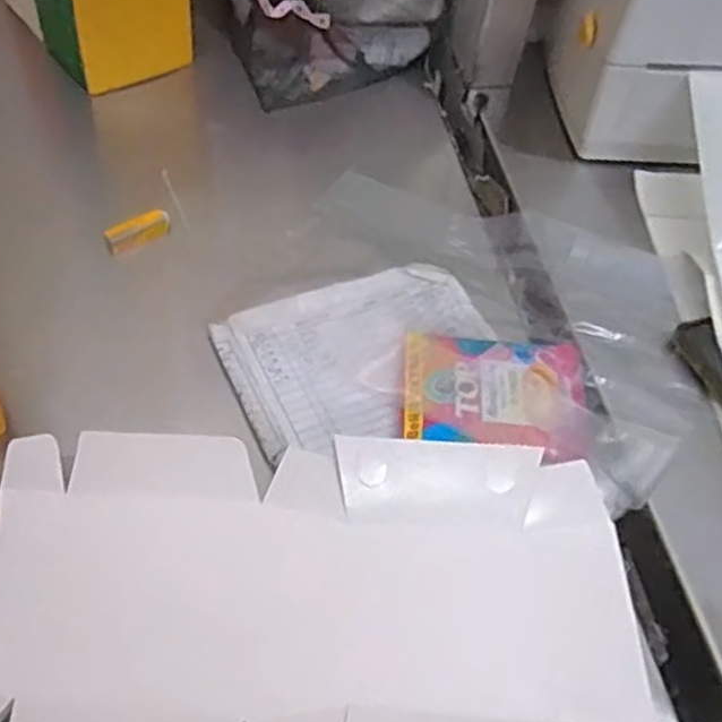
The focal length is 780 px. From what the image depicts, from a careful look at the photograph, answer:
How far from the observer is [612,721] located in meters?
0.376

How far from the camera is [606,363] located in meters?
0.499

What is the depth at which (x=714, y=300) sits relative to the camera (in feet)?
1.681

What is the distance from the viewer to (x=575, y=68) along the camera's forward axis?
0.620 m

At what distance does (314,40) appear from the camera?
691mm

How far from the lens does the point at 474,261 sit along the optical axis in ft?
1.888

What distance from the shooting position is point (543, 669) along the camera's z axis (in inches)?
15.23

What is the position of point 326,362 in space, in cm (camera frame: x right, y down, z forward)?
(-2.7, 0.1, 49.5)

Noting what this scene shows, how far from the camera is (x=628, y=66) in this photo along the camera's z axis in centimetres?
56.0

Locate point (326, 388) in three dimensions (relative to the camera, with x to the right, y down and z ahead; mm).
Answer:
(-26, 17, 482)

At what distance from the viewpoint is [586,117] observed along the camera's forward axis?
60.4 centimetres
